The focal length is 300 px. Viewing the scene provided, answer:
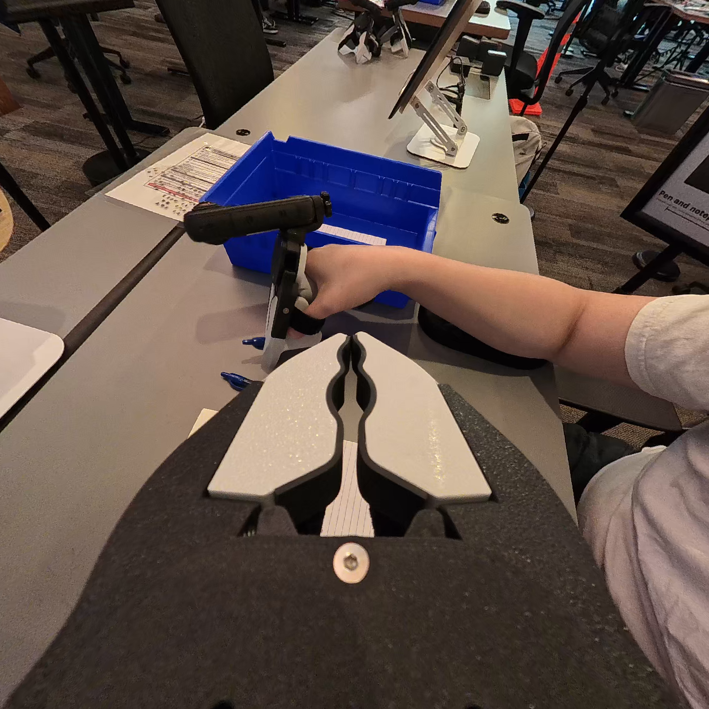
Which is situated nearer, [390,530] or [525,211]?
[390,530]

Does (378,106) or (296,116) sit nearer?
(296,116)

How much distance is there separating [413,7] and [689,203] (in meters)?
1.522

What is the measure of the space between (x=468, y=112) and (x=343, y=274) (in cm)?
104.7

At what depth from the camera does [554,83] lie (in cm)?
344.3

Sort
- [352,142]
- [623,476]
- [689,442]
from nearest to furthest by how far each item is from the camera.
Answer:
[689,442] → [623,476] → [352,142]

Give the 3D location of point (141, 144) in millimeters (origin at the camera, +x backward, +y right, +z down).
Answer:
(-1907, -1367, -1343)

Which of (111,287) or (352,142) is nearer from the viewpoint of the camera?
(111,287)

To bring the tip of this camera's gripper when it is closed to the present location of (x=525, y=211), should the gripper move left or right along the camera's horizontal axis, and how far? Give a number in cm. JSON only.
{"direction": "right", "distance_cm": 35.7}

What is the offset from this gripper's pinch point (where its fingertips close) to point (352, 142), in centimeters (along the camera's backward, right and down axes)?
(-61.5, -0.5, -53.4)

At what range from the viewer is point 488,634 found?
0.139 ft

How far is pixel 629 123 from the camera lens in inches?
119.43

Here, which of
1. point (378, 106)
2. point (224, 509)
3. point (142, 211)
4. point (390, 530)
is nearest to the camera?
point (224, 509)

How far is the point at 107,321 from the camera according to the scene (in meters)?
0.369

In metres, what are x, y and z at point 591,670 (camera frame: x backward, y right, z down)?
(-0.039, 0.031, 0.042)

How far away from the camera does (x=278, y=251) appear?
0.936 feet

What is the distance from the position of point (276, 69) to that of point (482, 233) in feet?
11.720

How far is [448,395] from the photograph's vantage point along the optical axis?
9.2cm

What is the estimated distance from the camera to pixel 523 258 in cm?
53.1

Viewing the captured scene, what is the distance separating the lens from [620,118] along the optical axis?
10.137ft

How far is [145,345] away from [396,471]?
1.281 ft

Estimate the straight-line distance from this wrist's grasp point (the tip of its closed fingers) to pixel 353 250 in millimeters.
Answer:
185

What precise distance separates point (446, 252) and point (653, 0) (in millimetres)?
4635

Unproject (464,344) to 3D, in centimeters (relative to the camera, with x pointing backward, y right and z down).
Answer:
(-39.6, 14.6, -1.3)

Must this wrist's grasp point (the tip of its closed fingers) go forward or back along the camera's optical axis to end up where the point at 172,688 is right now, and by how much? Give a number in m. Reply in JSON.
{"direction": "back", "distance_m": 0.107}

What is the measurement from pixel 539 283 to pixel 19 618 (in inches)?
21.59

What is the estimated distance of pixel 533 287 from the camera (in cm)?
33.2
